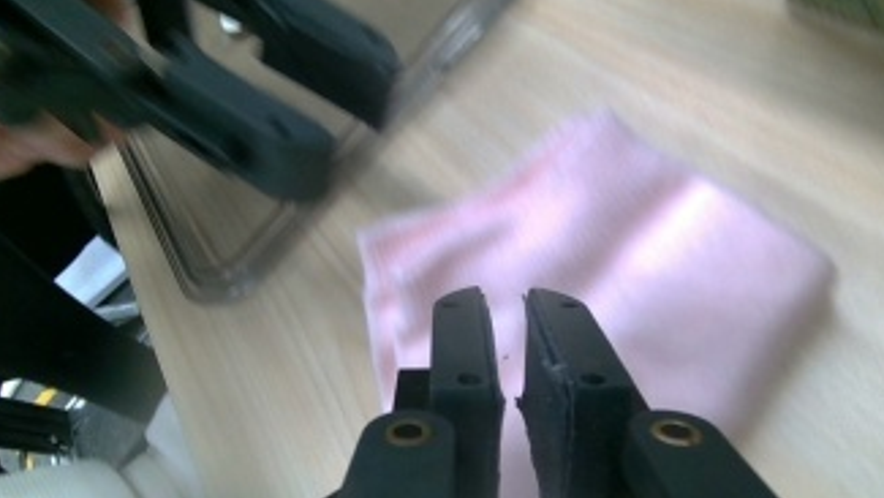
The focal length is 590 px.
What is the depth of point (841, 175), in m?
0.14
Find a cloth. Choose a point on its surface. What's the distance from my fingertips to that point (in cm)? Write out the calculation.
Where the fingertips would meet: at (499, 334), depth ≈ 11.2 cm
Cloth: at (605, 227), depth ≈ 15.9 cm
Forward = object depth - fingertip depth = 15.9 - 11.2 = 4.7 cm
Right of the fingertips ≈ 3.2 cm
Down from the fingertips ≈ -2.6 cm
Total distance = √(forward² + right² + down²) = √(4.7² + 3.2² + (-2.6)²) = 6.3 cm
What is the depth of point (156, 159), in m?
0.29
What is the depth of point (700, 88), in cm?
16.1
